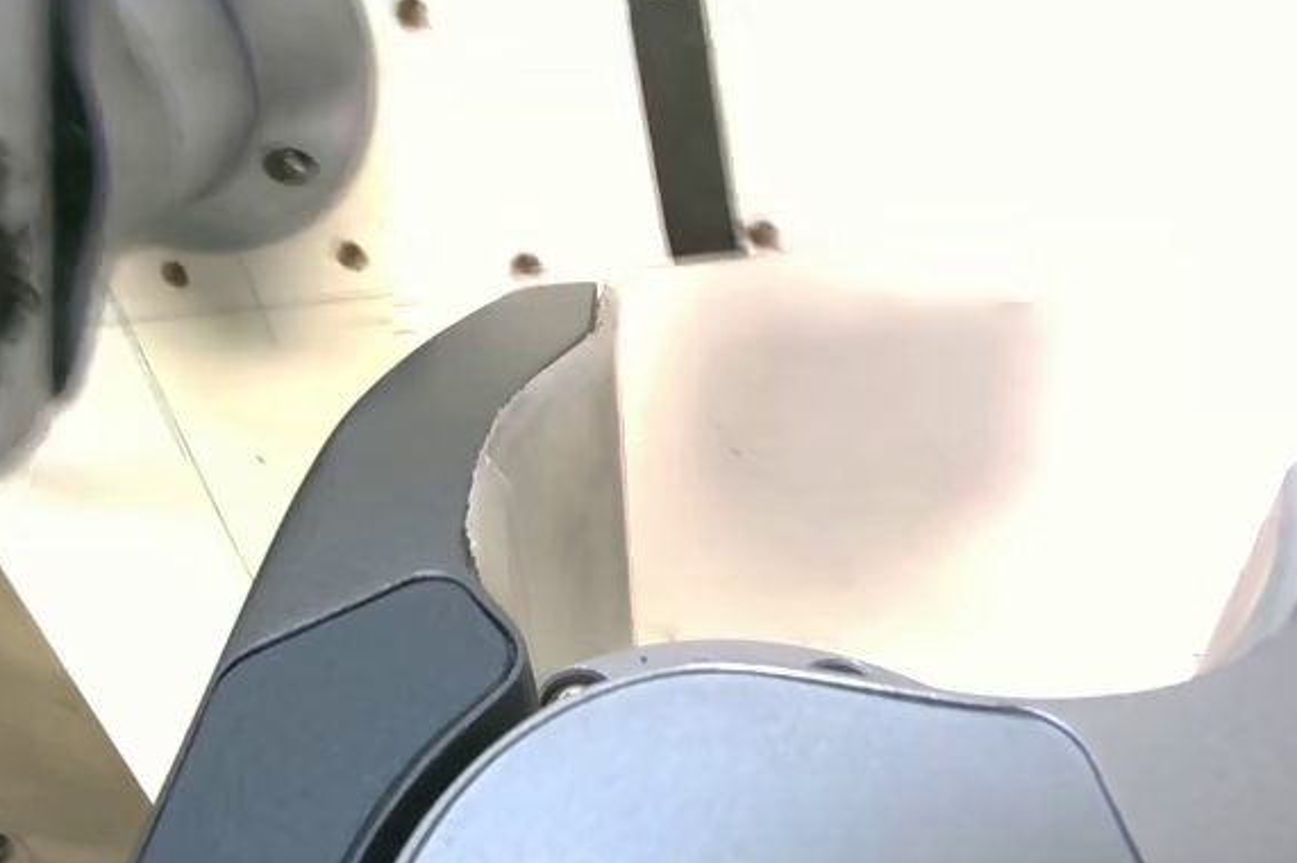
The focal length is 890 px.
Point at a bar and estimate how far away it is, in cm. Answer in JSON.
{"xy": [675, 46], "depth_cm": 21.4}
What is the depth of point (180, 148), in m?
0.192
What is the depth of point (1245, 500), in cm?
24.9
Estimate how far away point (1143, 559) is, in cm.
26.4
